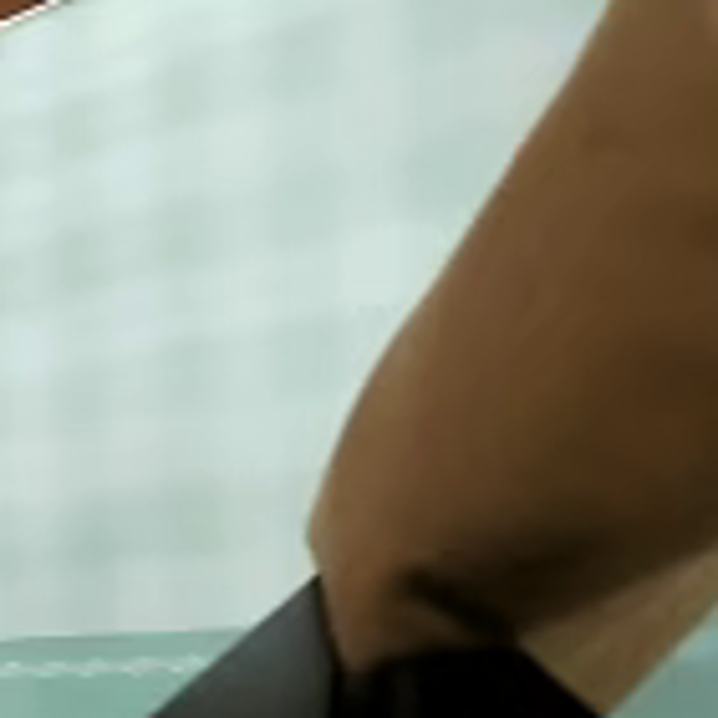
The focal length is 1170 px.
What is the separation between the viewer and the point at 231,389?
2.081ft

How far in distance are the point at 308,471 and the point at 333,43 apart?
22.0cm

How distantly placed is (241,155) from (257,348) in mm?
105

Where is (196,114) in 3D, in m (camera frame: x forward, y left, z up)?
(0.648, 0.090, 0.136)

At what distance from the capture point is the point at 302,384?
608 millimetres

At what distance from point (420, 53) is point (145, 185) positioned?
0.187 metres

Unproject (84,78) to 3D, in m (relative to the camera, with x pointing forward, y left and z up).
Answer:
(0.698, 0.164, 0.167)

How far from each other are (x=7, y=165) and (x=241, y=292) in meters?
0.206

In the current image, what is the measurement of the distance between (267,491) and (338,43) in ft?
0.774

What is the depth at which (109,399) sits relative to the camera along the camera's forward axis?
2.234ft

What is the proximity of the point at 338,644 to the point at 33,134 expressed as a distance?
61.8cm

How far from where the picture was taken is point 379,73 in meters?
0.583

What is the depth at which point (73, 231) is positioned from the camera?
69.7cm

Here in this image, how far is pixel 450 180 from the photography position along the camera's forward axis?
1.843 ft

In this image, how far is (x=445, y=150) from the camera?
1.847 ft

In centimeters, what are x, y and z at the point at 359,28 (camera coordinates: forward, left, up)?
(59.0, 0.0, 16.7)

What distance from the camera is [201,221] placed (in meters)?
0.644

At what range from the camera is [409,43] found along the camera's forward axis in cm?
57.3
